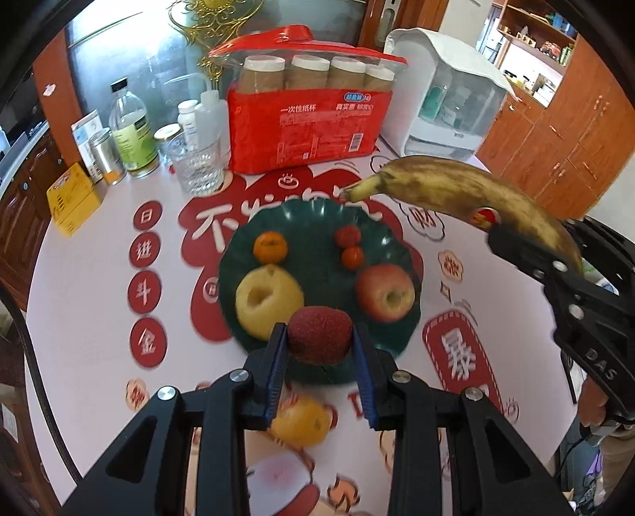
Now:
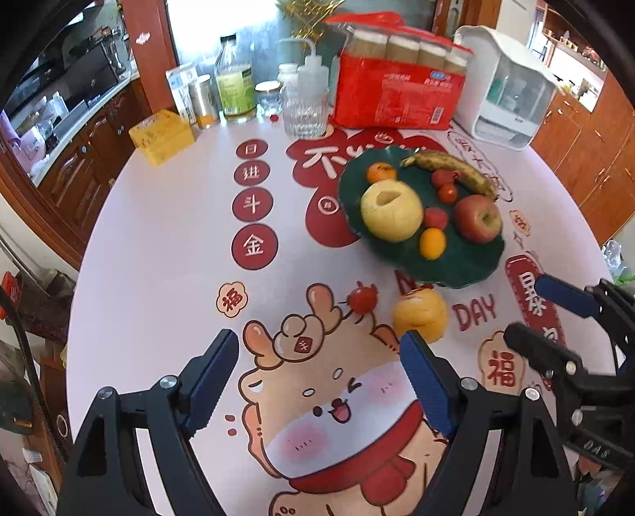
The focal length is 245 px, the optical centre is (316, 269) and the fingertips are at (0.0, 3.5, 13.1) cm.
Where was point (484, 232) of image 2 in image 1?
[389, 313]
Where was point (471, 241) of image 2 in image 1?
[374, 321]
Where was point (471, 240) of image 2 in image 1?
[374, 320]
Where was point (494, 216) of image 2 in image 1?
[402, 293]
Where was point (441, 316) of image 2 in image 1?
[316, 429]
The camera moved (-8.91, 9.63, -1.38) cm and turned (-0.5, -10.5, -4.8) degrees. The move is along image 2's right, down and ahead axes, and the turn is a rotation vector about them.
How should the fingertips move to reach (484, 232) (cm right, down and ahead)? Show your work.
In image 1: (389, 313)
Lens distortion: too large to triangulate
Depth by eye ≈ 24.2 cm
Right of the camera ≈ 20.4 cm
Down from the camera ≈ -4.4 cm
From the fingertips = (right, down, depth) - fingertips = (20.4, -4.4, 24.2) - (0.0, 3.5, 13.1) = (20.4, -7.9, 11.1) cm
Between the fingers? no
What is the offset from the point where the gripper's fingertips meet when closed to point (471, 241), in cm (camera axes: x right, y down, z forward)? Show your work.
In image 1: (374, 321)
Lens distortion: large, but it mostly cancels out here
Corrected for the turn = (374, 321) rotated by (0.5, 10.5, 4.8) degrees = (419, 329)
Parallax in y = 329 - 241 = 88 px
Pixels from centre = 329 - 269 = 60 px
Depth = (focal length * move down - pixels from centre * move ahead) / parallax = (245 * 9.63 - 60 * (-1.38)) / 88 = (2359.35 - (-82.8)) / 88 = 2442.15 / 88 = 27.8 cm
Right of the camera ≈ 20.8 cm
Down from the camera ≈ -3.6 cm
From the fingertips = (right, down, depth) - fingertips = (20.8, -3.6, 27.8) - (0.0, 3.5, 13.1) = (20.8, -7.1, 14.7) cm
Between the fingers? no
